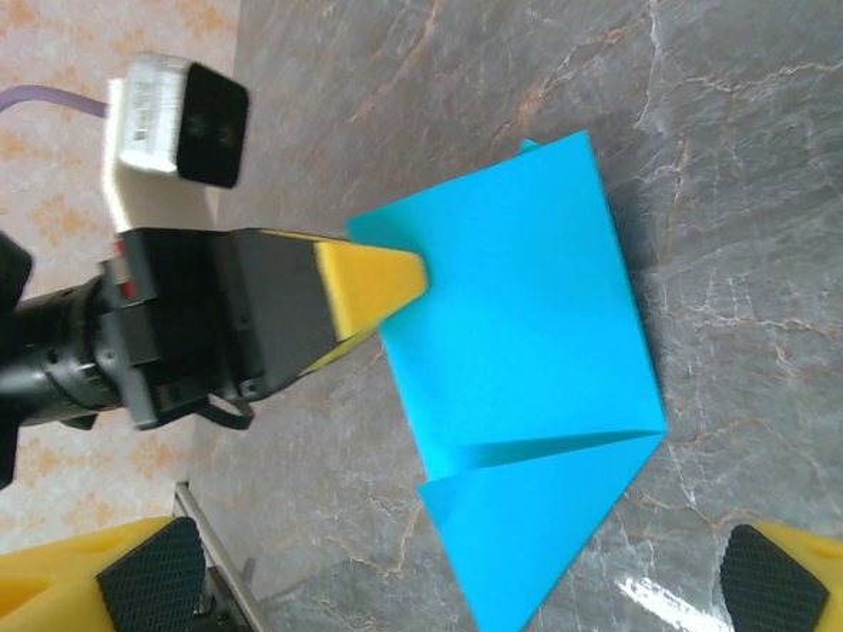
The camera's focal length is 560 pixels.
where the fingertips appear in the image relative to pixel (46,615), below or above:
above
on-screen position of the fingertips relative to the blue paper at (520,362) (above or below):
below
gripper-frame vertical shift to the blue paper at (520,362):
down by 0.021 m
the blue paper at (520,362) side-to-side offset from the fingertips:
right by 0.020 m
